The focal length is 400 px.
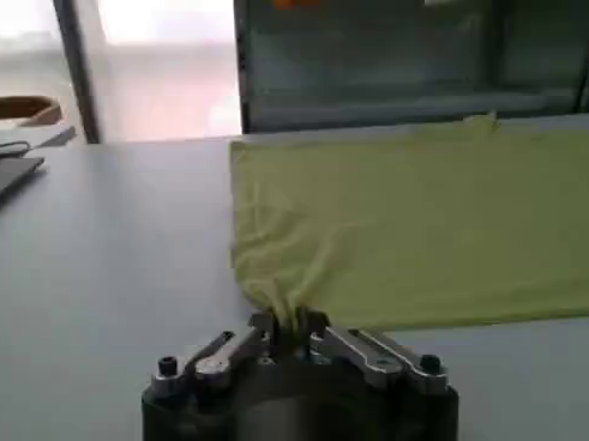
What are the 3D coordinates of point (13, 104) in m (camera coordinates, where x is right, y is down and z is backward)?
(-1.167, -0.482, -1.549)

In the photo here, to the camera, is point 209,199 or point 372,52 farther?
point 372,52

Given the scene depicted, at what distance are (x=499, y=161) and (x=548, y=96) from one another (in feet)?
3.265

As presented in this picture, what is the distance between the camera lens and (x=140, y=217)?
363 millimetres

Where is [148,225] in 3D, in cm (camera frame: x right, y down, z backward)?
(-13.2, 0.5, -34.6)

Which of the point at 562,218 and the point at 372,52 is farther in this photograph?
the point at 372,52

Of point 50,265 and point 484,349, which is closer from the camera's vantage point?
point 484,349

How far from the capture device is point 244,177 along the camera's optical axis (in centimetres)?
45.0

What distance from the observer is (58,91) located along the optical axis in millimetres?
1639

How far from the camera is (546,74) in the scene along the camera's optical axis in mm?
1537

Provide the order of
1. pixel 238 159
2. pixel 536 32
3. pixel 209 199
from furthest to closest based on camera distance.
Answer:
pixel 536 32
pixel 238 159
pixel 209 199

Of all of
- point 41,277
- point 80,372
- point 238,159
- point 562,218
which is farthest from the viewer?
point 238,159

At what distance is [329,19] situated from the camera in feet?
4.688

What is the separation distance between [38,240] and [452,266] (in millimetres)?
333

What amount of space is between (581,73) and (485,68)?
16.46 inches

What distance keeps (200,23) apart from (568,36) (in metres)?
1.353

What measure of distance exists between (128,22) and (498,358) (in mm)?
1775

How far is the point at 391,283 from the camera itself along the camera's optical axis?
0.262m

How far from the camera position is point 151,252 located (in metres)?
0.303

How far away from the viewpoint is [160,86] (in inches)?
65.30

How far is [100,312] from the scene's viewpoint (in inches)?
9.24

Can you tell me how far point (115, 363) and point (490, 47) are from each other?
5.619 ft

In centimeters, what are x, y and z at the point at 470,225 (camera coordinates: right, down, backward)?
(14.4, 0.5, -33.7)
